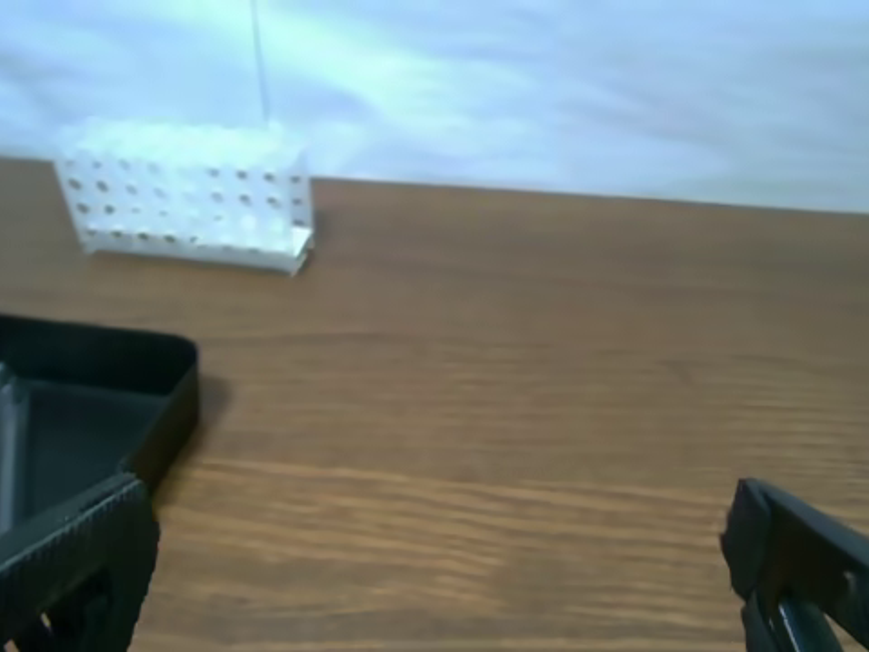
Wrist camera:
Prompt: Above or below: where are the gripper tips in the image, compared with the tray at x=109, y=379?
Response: In the image, the gripper tips are below the tray at x=109, y=379.

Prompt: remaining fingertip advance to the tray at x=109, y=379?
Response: About 18.8 centimeters along the axis.

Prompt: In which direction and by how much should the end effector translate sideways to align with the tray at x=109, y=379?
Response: Best guess: 20.5 centimeters to the left.

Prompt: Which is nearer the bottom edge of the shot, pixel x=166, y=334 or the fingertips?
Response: The fingertips are closer to the bottom edge than pixel x=166, y=334.

